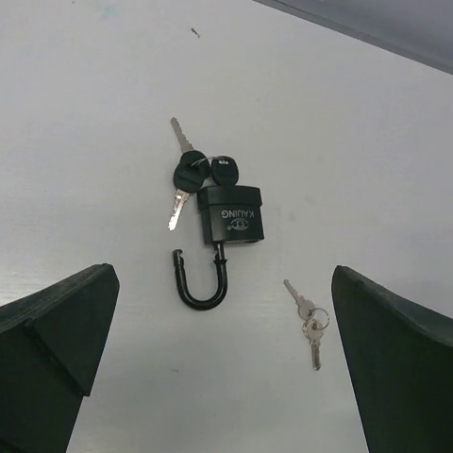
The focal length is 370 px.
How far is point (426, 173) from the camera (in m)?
0.48
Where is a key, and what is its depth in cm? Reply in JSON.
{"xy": [307, 307], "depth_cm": 34.8}
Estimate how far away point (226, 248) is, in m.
0.33
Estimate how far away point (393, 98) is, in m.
0.49
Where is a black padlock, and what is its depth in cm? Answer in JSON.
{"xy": [228, 208], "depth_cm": 31.0}
